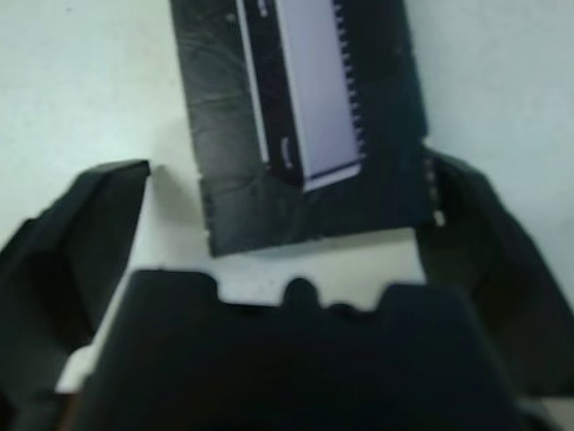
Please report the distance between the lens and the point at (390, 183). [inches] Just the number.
3.4
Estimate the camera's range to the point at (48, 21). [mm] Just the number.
101
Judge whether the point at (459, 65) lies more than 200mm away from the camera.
Nope.
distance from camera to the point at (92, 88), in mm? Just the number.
103
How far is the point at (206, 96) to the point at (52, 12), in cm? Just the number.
5.6
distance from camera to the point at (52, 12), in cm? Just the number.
10.1
